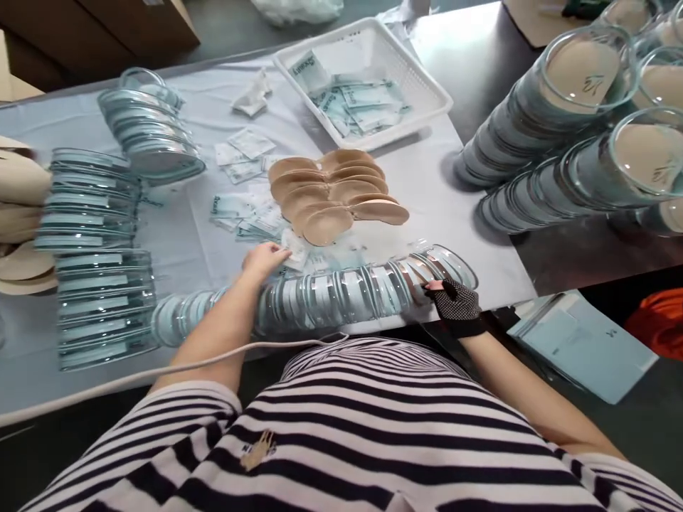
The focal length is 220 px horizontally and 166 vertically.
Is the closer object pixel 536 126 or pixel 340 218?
pixel 536 126

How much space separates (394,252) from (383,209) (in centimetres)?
15.1

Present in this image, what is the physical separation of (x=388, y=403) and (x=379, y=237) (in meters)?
0.480

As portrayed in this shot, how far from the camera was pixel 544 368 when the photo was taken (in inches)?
25.04

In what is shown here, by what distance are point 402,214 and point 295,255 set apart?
29.6 cm

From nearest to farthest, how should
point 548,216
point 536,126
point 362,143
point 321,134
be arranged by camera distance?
point 536,126 < point 548,216 < point 362,143 < point 321,134

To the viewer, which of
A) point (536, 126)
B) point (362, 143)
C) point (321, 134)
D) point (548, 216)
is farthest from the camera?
point (321, 134)

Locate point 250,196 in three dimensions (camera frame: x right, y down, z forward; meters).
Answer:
(-0.253, -0.222, 0.648)

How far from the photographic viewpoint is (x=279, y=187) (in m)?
0.564

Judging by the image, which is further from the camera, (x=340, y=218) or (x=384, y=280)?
(x=340, y=218)

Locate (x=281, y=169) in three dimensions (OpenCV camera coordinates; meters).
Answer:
(-0.151, -0.293, 0.576)

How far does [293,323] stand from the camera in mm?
490

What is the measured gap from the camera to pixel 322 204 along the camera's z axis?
55.5 centimetres

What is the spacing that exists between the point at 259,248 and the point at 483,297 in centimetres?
62.0

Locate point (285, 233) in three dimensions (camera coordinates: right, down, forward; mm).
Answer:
(-135, -73, 551)

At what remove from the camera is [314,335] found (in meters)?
0.598

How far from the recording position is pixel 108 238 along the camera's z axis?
644 mm

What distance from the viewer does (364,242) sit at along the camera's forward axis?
0.601 m

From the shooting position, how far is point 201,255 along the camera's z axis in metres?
0.676

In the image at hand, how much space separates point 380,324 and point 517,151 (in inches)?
23.72

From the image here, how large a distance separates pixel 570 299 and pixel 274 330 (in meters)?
0.745

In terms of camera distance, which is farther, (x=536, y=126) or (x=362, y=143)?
(x=362, y=143)

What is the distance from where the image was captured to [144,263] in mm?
645
